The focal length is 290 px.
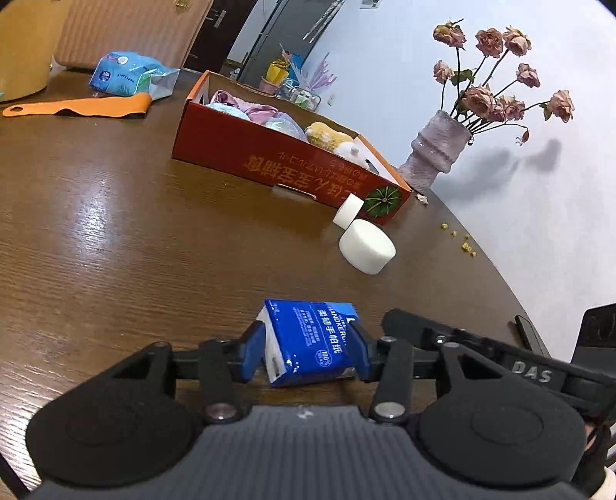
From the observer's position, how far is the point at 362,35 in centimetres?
165.1

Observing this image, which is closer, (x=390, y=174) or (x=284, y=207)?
(x=284, y=207)

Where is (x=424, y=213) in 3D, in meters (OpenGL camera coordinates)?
(0.280, 0.102, -0.640)

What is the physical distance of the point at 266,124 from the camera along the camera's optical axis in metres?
0.366

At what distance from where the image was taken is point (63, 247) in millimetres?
148

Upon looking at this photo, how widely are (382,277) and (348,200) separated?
10.5cm

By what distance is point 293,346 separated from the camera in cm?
14.8

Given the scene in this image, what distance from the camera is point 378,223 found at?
437mm

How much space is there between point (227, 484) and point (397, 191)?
0.409m

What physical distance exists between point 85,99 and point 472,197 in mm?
1022

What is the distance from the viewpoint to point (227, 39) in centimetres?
343.6

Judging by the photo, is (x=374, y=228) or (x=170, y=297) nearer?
(x=170, y=297)

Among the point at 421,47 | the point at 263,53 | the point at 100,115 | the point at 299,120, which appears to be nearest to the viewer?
the point at 100,115

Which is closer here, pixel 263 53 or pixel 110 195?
pixel 110 195

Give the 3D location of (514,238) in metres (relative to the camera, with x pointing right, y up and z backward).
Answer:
(0.598, 0.052, -0.670)

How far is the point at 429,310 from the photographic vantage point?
1.086 feet

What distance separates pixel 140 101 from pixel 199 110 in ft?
0.542

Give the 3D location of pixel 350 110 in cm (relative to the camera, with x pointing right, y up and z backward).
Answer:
(26.9, 90.4, -161.0)

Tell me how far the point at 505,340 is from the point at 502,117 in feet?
1.741

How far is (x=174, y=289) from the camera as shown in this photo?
181mm

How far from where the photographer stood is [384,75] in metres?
1.371

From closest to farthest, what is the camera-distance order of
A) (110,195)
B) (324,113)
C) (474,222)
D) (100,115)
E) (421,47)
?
(110,195) < (100,115) < (474,222) < (421,47) < (324,113)

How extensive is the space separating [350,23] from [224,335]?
8.945 feet
